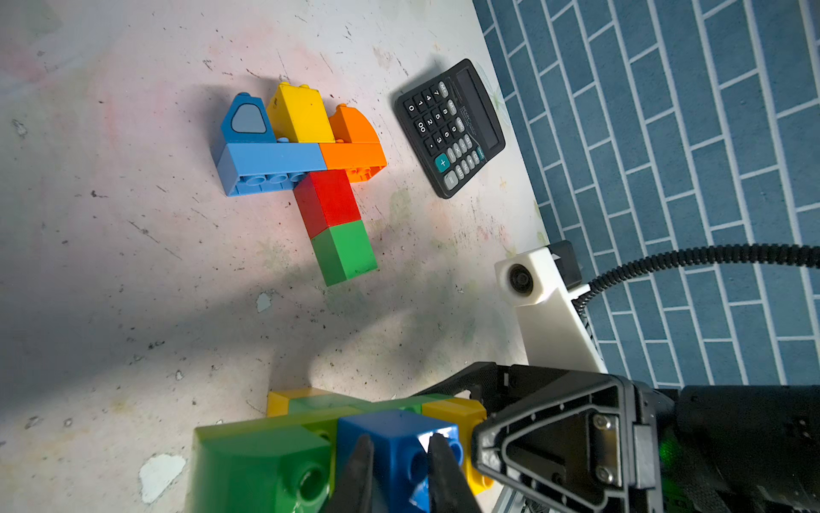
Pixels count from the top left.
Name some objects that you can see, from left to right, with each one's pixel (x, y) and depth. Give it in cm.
- colorful toy block structure: [292, 143]; 19.7 cm
- black calculator: [450, 121]; 35.4 cm

